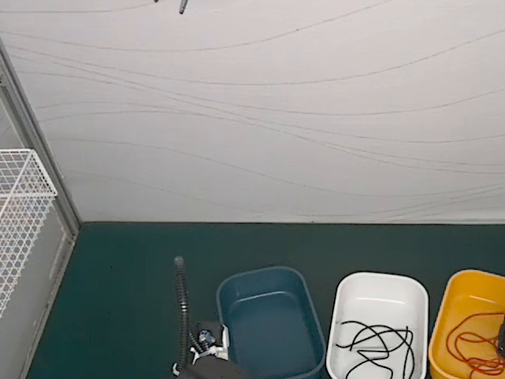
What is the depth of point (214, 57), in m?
0.97
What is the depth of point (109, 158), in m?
1.14
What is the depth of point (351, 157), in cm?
114.2
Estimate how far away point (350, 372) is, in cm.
98.6
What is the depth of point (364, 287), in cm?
106.2
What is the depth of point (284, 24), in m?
0.93
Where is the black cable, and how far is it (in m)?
(374, 343), 1.042 m
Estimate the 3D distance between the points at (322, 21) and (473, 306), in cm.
57.2
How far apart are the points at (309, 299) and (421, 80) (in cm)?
42.9
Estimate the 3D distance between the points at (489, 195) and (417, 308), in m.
0.33
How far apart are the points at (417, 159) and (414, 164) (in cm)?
1.4
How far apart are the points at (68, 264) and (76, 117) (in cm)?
30.4
